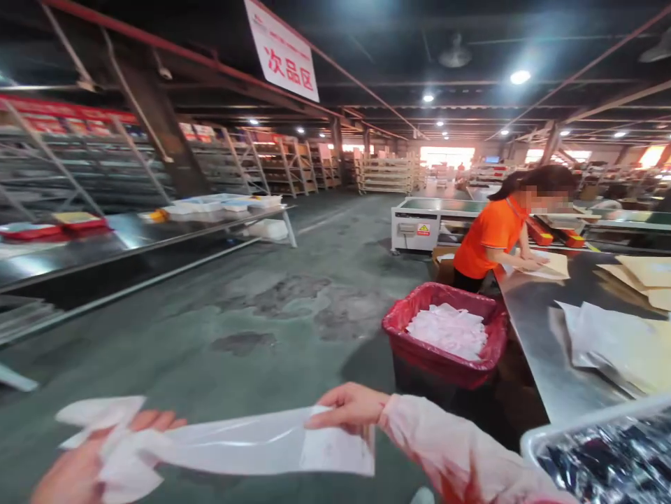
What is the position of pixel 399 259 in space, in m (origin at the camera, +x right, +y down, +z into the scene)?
(0.788, 0.118, 2.678)

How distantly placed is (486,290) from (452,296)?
2.420ft

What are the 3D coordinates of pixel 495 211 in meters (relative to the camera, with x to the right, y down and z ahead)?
(0.718, -0.251, 0.859)

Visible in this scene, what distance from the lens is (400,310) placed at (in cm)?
93.5

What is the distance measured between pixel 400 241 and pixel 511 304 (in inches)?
75.83

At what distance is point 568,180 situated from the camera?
2.050 feet

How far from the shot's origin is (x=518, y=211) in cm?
81.0

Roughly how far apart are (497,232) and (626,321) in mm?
617

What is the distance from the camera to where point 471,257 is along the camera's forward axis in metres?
1.033

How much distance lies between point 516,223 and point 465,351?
0.786 m

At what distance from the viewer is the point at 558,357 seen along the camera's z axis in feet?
1.712

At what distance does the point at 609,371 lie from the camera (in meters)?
0.405

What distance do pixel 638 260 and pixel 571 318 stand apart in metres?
0.762

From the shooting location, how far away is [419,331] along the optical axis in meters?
0.965

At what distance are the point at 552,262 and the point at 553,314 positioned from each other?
48.4cm

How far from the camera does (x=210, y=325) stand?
204.6cm

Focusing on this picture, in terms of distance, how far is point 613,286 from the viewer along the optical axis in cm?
79.1

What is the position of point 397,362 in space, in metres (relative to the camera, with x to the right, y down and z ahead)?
(0.304, 0.739, 1.076)
